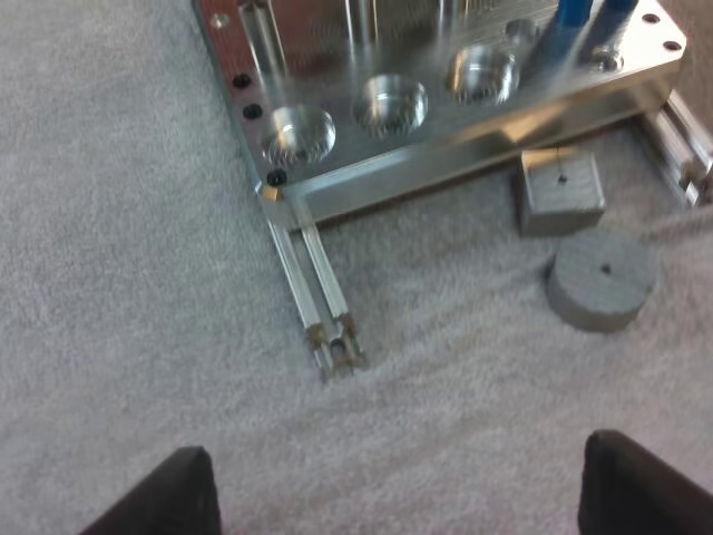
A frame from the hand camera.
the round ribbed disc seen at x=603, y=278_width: 4.6 centimetres.
